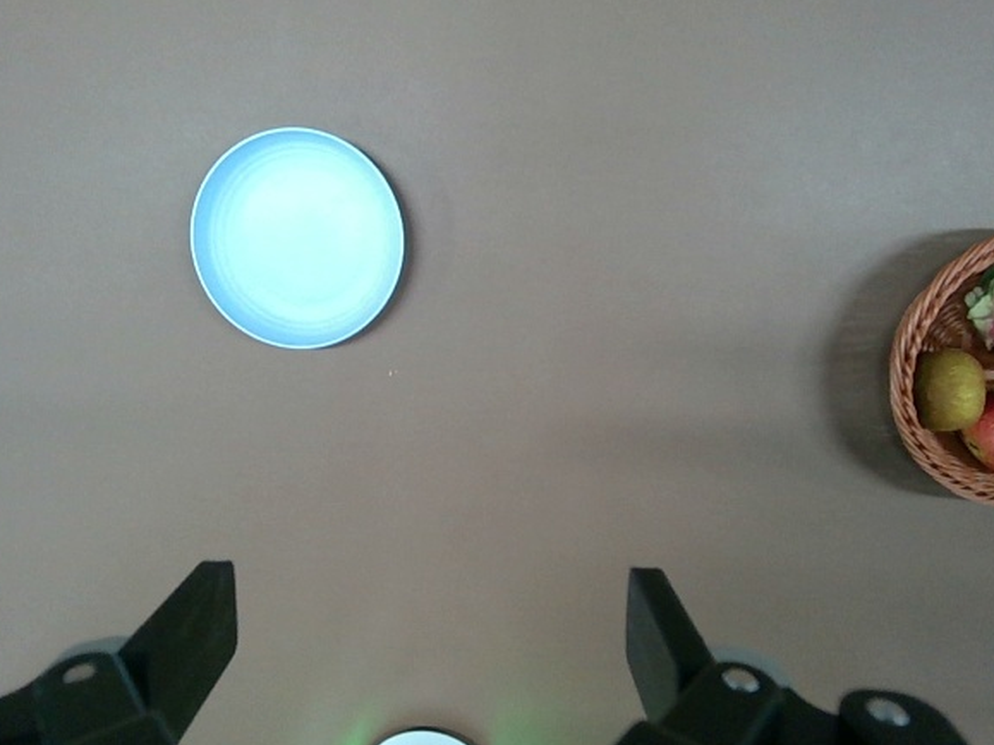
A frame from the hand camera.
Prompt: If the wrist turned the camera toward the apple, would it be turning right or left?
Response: right

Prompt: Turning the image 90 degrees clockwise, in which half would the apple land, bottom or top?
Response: bottom

